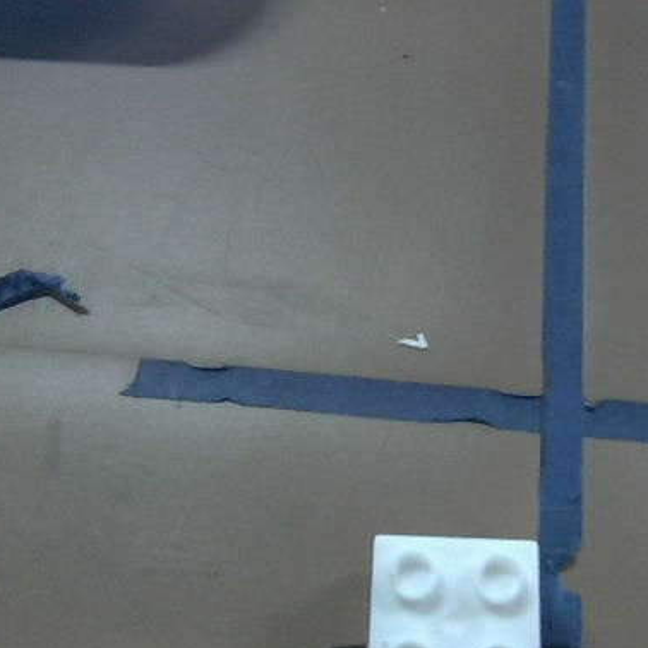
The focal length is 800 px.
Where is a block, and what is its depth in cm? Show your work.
Pixel: (455, 642)
Edge pixels: (370, 622), (539, 629)
Apparent size = sqrt((539 - 370)^2 + (629 - 622)^2) = 169 px
Real size ≈ 3.1 cm
Distance from the camera = focal length * real size / apparent size = 800 * 3.1 / 169 = 14.7 cm
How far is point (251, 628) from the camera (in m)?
0.17
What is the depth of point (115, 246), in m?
0.21
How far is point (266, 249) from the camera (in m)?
0.21
